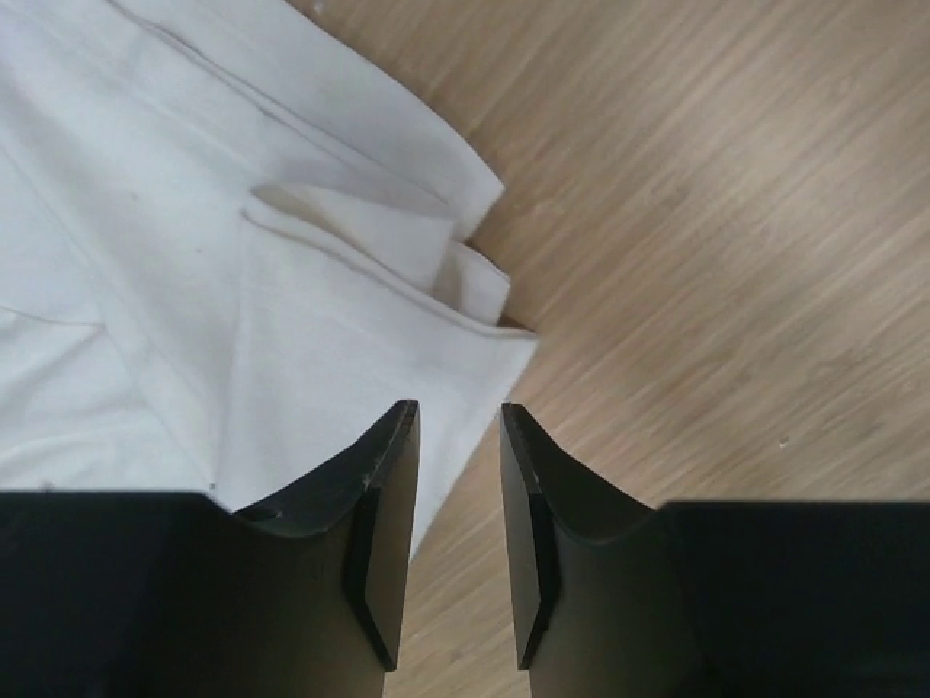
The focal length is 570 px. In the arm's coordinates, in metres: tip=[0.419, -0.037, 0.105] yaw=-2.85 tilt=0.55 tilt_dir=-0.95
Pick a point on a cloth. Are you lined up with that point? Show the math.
Cloth: at (169, 218)
Where the gripper would land: (500, 323)
Gap right in the picture ≈ -0.143 m
Gap up in the picture ≈ 0.036 m
Picture right, in the arm's axes = (cos(yaw), sin(yaw)) = (cos(-2.85), sin(-2.85)) = (-0.958, -0.287)
Picture up, in the arm's axes = (-sin(yaw), cos(yaw)) = (0.287, -0.958)
Move = gap right * picture right + gap up * picture up = -0.143 * (-0.958, -0.287) + 0.036 * (0.287, -0.958) = (0.147, 0.007) m
Goal = tip + move = (0.419, -0.037) + (0.147, 0.007) = (0.566, -0.030) m
Length of the move = sqrt(0.147^2 + 0.007^2) = 0.147 m
Lined up (within 0.02 m)? 0.147 >= 0.02, so no
